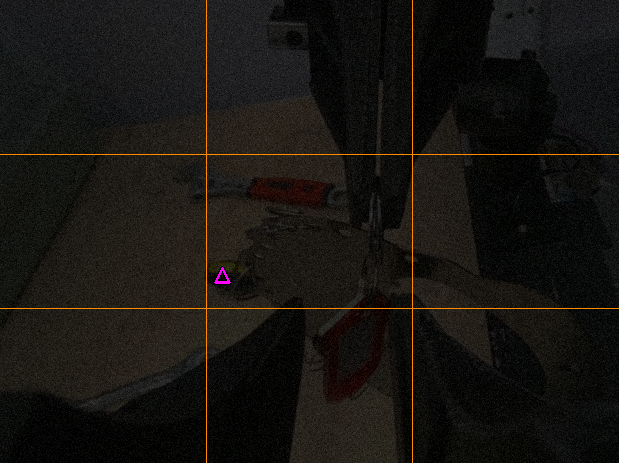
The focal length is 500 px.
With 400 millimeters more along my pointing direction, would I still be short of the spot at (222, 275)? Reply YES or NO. NO.
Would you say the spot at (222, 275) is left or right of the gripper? Left!
